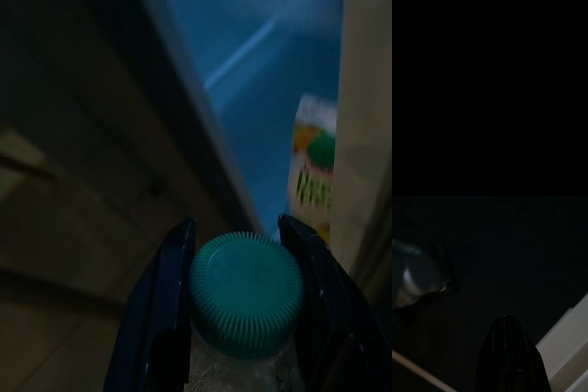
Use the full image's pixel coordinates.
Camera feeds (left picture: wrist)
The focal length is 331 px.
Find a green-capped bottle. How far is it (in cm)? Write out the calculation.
Pixel: (244, 294)
Endpoints: (192, 312), (298, 312)
Span in pixels = 298 - 192 = 106 px
Physical span ≈ 2.6 cm
Depth = focal length * physical span / span in pixels = 331 * 2.6 / 106 = 8.1 cm
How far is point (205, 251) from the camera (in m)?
0.088
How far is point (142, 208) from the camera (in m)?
0.868
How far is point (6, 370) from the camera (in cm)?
80.1
